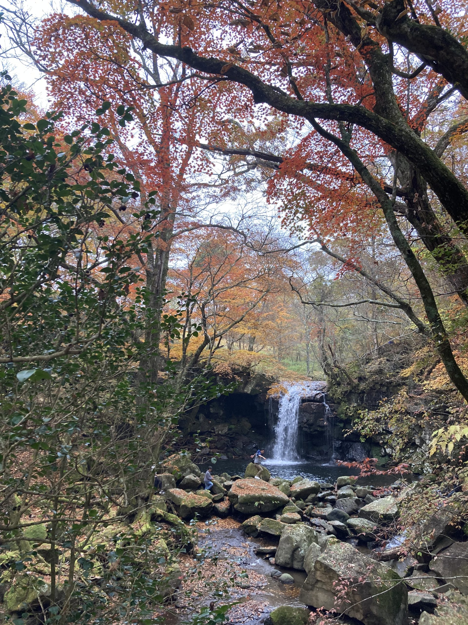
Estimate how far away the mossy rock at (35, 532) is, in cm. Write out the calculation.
Edges: (23, 531), (46, 531)
Actual size: about 34.5 cm
Size in pixels = 46 - 23 = 23 px
Focal length: about 330 px
Distance = focal length * actual size / size in pixels = 330 * 34.5 / 23 = 495.0 cm
